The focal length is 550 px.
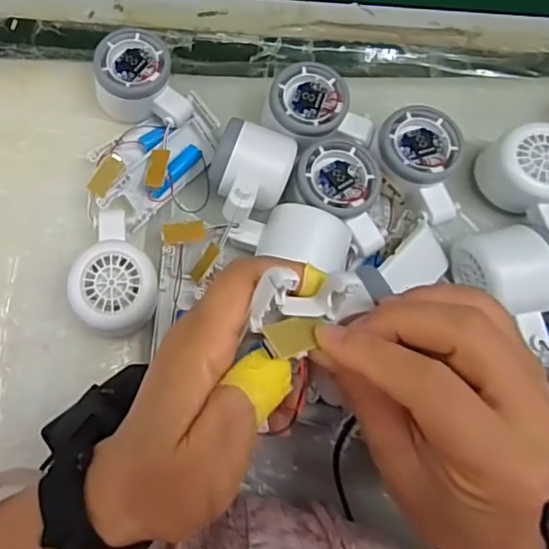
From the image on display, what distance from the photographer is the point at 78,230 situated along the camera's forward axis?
1.293 ft

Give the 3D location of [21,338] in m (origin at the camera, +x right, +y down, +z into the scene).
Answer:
(-0.177, 0.045, 0.378)

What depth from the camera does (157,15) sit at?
1.478 feet

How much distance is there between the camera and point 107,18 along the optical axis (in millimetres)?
443

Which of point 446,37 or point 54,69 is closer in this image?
point 54,69

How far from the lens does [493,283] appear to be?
1.344 ft

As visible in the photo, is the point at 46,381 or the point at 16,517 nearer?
the point at 16,517

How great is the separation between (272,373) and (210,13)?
1.175 feet

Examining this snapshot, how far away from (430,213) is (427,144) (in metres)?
0.050

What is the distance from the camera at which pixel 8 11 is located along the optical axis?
0.427 meters

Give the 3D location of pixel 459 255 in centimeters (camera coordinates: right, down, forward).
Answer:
(12.6, -1.9, 43.1)

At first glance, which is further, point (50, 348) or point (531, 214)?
point (531, 214)

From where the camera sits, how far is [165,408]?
9.19 inches

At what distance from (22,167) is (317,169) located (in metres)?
0.224

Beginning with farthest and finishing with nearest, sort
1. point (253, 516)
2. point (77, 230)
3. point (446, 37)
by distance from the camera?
point (446, 37) > point (77, 230) > point (253, 516)

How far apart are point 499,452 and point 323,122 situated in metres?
0.251

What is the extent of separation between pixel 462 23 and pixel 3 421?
19.48 inches

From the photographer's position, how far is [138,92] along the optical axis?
379 mm

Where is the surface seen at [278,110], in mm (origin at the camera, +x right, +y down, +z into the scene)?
(4, -122, 402)

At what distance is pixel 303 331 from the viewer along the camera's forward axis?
24.5cm

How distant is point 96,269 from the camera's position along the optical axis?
1.141ft

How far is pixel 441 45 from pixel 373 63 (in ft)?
0.201

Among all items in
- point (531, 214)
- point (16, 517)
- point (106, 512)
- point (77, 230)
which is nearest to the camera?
point (106, 512)
